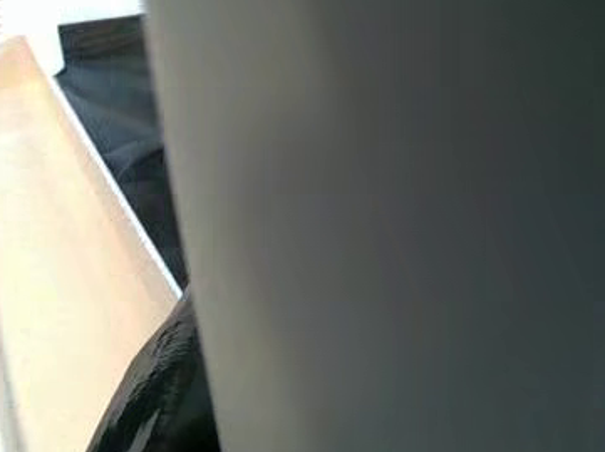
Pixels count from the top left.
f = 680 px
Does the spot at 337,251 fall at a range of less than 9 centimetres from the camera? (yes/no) yes
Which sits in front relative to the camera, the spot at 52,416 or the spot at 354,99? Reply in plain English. Of the two, the spot at 52,416 and the spot at 354,99, the one nearest the camera is the spot at 354,99.
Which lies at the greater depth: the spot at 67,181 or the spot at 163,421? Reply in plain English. Of the pair the spot at 67,181 and the spot at 163,421, the one farther out is the spot at 67,181.
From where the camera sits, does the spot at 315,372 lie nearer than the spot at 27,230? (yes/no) yes
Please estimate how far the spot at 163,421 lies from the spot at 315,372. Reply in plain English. The segment joining the spot at 163,421 and the spot at 315,372 has a length of 1.6 centimetres.
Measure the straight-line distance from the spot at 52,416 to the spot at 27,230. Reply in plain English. Going straight from the spot at 52,416 to the spot at 27,230 covers 11.6 centimetres.
